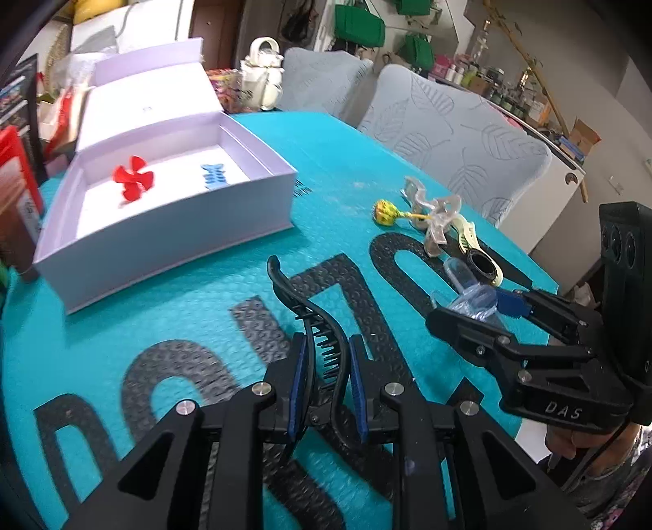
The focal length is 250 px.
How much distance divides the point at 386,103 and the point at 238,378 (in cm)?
61.8

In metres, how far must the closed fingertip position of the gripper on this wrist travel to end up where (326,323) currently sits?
0.012

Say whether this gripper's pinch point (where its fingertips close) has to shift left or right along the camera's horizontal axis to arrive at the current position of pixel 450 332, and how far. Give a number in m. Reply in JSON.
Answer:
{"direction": "right", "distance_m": 0.071}

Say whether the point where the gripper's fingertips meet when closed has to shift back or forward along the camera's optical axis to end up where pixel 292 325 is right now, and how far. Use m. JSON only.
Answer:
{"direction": "forward", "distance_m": 0.034}

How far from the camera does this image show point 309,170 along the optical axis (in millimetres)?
306

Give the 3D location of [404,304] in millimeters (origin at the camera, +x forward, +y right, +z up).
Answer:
(196, 66, -23)

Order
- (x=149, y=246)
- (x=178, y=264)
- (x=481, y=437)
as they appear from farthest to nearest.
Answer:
(x=178, y=264) → (x=149, y=246) → (x=481, y=437)

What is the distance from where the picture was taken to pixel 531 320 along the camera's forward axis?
13.7 centimetres

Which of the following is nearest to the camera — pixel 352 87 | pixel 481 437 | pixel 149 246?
pixel 481 437

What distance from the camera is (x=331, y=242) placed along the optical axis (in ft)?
0.737

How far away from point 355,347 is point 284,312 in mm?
78

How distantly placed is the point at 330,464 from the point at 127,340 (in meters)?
0.150

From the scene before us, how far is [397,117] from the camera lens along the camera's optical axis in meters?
0.481

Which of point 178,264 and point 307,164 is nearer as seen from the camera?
point 178,264

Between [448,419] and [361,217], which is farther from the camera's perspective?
[361,217]

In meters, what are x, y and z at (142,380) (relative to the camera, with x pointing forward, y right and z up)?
(0.115, -0.112, -0.065)

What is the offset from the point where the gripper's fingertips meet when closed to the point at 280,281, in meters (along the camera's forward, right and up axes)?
(0.008, -0.024, 0.032)

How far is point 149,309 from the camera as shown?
14.5 centimetres

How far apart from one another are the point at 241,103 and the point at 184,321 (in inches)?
19.05

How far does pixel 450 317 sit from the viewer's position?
0.125 metres

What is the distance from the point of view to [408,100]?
45.4cm

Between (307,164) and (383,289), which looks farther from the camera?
(307,164)

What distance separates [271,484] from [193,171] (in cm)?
31.6

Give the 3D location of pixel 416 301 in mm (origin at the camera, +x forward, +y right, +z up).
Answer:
(201, 78, -22)

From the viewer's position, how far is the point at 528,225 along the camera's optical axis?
1.054m

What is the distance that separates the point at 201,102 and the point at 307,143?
7.26 inches

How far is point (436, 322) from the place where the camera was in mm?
133
